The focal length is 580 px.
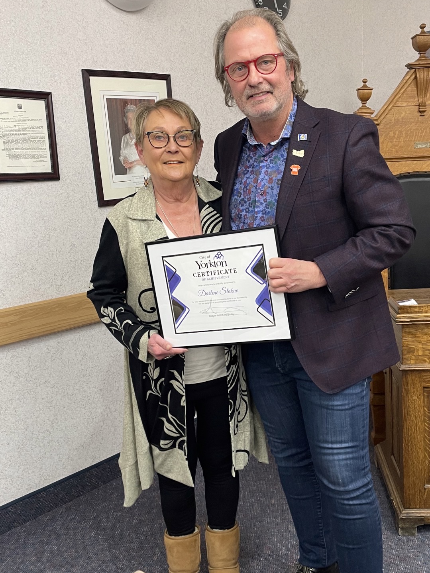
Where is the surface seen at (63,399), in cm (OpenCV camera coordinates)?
(-66, 49, 260)

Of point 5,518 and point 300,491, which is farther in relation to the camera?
point 5,518

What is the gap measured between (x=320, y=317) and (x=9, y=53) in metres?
1.64

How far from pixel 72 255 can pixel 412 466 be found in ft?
5.32

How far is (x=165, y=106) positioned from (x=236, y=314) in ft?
2.02

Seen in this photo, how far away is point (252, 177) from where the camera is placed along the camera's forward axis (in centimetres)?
157

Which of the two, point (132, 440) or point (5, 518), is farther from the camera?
point (5, 518)

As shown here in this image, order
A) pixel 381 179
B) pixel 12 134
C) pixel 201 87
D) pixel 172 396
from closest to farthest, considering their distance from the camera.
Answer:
pixel 381 179
pixel 172 396
pixel 12 134
pixel 201 87

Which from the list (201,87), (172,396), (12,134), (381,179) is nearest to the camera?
(381,179)

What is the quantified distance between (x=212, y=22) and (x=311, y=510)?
7.85ft

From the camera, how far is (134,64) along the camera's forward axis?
268 cm

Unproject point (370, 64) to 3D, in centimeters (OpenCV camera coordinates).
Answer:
(105, -150, 385)

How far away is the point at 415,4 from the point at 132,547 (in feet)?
11.1

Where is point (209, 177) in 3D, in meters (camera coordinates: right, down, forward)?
(-0.03, -0.59, 3.13)

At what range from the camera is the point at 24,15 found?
7.51 ft

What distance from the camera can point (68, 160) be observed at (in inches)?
98.3

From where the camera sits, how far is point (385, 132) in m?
3.12

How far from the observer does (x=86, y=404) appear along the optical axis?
2.69 metres

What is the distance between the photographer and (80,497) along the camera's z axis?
2.69 meters

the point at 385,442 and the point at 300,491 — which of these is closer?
the point at 300,491

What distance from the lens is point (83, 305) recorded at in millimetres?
2586

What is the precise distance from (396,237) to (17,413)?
175 centimetres

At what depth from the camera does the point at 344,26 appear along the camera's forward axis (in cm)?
374
